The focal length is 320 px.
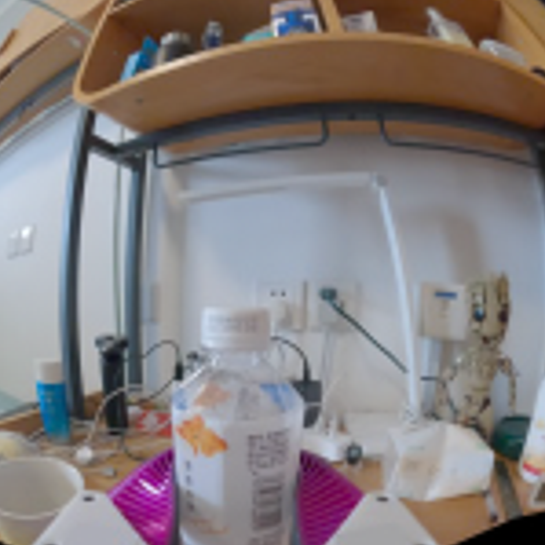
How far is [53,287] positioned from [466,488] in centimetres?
94.9

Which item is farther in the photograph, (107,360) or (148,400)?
(148,400)

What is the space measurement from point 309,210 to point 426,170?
0.753 ft

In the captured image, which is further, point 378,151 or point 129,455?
point 378,151

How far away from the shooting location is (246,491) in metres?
0.09

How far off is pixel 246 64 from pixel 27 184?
88.5cm

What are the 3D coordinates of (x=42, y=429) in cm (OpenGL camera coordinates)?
(-34.0, -22.4, -33.9)

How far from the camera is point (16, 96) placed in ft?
2.12

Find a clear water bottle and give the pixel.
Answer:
(235, 462)

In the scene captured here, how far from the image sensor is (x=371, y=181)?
44.1cm

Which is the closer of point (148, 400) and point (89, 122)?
point (89, 122)

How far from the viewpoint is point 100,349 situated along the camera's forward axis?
0.41 meters

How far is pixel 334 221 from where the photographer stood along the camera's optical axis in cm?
53.2

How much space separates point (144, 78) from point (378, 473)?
1.926 feet

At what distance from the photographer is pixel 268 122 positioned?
17.85 inches

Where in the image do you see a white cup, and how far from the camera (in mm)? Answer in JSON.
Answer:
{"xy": [31, 491], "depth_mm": 156}

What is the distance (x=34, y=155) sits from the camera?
797mm

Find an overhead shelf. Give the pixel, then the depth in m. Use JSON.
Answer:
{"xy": [316, 78], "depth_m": 0.371}

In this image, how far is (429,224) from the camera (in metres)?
0.49

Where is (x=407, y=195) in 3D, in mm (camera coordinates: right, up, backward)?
(233, 137, -503)
